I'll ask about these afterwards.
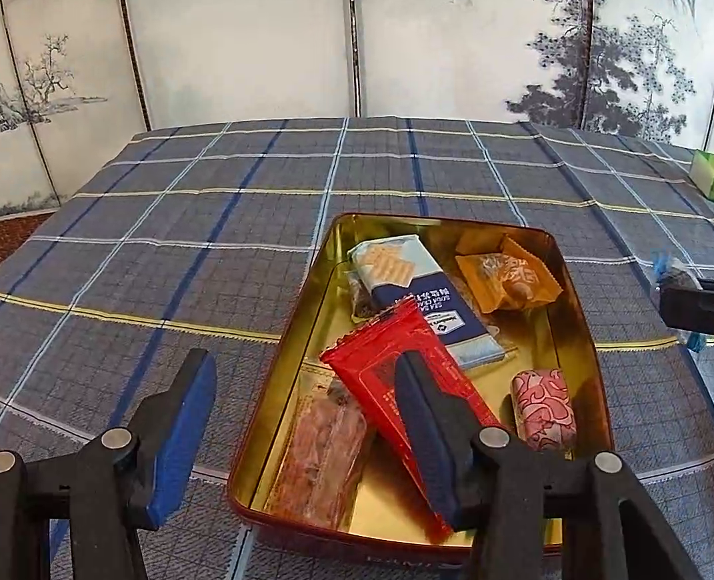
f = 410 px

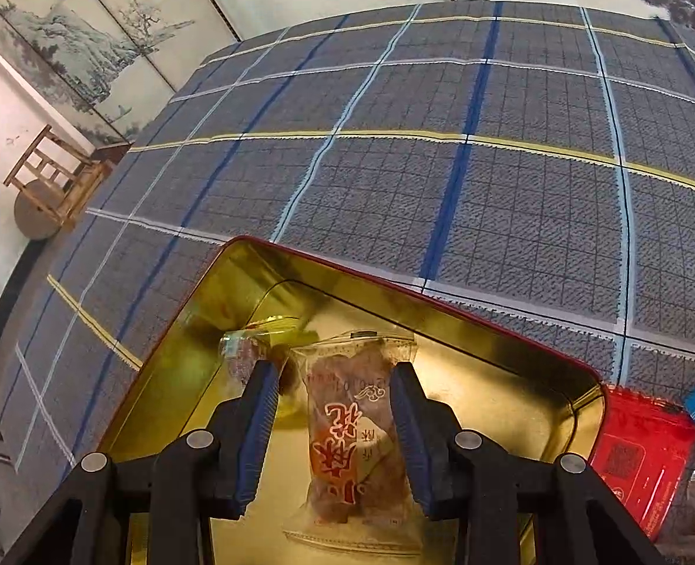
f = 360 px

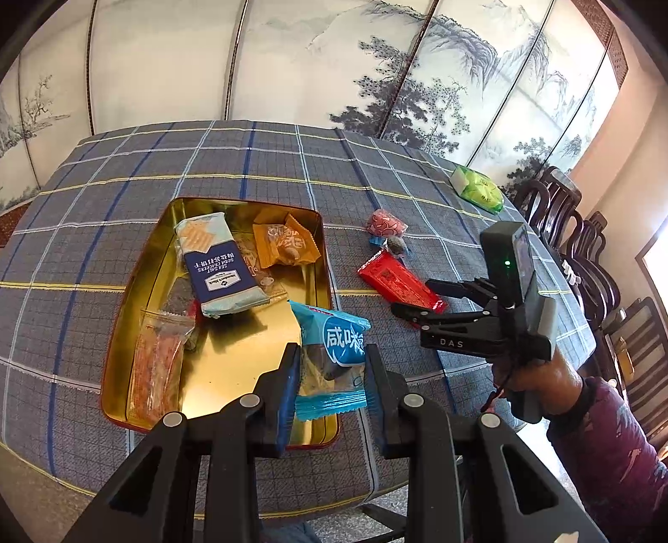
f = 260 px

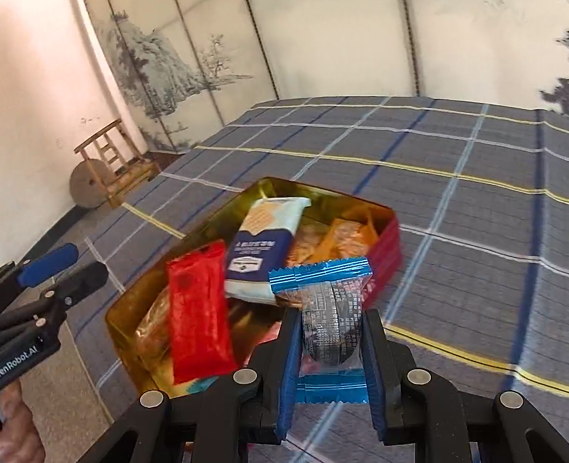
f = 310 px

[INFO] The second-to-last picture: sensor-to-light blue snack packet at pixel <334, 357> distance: 112 mm
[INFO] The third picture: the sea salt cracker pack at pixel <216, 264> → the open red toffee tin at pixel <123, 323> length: 100 mm
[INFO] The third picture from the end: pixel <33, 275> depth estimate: 1999 mm
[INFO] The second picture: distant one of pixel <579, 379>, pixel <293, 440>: pixel <293, 440>
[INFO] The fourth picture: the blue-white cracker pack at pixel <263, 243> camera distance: 273 mm
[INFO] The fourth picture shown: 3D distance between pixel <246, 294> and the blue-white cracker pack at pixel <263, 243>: 50 mm
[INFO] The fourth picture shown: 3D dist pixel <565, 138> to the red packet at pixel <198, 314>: 542 mm
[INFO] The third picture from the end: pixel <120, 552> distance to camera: 47 mm
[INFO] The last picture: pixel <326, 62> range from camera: 797 mm
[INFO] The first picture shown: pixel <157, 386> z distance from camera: 250 mm
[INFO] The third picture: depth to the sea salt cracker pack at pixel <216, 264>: 217 mm
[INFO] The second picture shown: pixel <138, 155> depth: 413 mm
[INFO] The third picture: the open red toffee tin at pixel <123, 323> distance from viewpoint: 156 mm
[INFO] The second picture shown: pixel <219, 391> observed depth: 183 mm
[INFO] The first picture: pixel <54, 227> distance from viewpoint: 413 mm
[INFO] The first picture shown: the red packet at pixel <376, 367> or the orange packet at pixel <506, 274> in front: the red packet
